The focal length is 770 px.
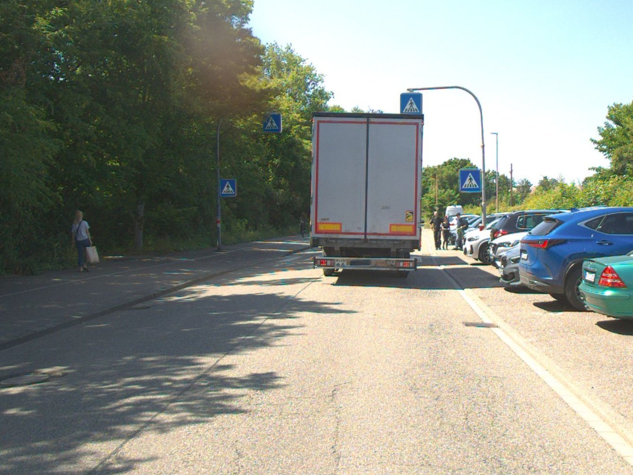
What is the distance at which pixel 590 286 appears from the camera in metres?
10.5

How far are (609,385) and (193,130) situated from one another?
109ft

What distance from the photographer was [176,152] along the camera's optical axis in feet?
105

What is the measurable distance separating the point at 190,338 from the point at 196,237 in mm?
27290

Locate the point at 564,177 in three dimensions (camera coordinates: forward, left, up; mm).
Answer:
(43742, -14436, 3292)

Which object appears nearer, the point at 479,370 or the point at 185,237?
the point at 479,370

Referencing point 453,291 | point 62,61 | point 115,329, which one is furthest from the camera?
point 62,61

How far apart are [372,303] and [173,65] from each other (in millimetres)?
15041

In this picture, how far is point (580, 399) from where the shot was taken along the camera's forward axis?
6719mm

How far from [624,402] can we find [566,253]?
6.39m

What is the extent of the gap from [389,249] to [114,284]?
6.53 meters

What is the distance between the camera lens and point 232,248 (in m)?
38.2

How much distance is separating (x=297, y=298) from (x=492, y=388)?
7.76m

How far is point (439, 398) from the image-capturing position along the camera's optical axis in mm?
6579

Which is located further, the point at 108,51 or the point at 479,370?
the point at 108,51

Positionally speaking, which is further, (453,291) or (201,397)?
(453,291)

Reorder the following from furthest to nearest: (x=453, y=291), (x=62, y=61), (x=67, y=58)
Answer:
(x=62, y=61) → (x=67, y=58) → (x=453, y=291)

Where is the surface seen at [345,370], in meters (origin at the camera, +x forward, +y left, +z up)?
(7.81, -0.30, -1.28)

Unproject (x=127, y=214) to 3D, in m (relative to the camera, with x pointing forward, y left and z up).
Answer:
(33.89, 8.15, 0.95)

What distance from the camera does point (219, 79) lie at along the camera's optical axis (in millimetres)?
30957

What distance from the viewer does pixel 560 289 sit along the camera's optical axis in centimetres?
1260

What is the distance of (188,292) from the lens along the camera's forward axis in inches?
681

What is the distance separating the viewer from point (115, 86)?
2773cm
